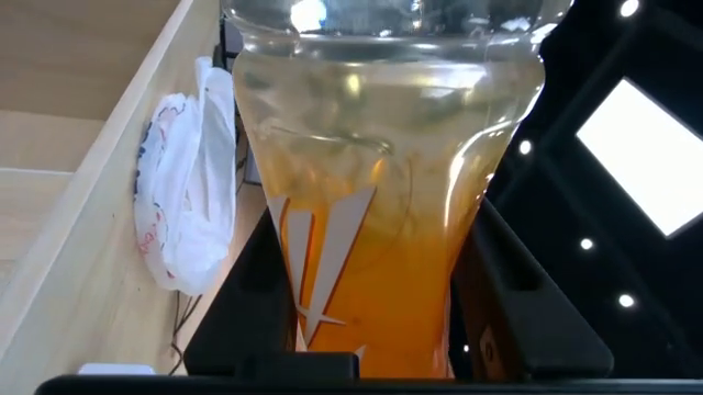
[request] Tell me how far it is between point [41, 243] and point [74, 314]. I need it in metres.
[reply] 0.067
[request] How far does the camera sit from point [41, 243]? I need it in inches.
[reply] 9.3
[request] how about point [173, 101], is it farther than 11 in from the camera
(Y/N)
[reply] Y.
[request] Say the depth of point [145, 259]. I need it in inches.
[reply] 17.5
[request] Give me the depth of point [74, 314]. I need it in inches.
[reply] 10.6
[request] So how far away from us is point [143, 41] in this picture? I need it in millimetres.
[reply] 895
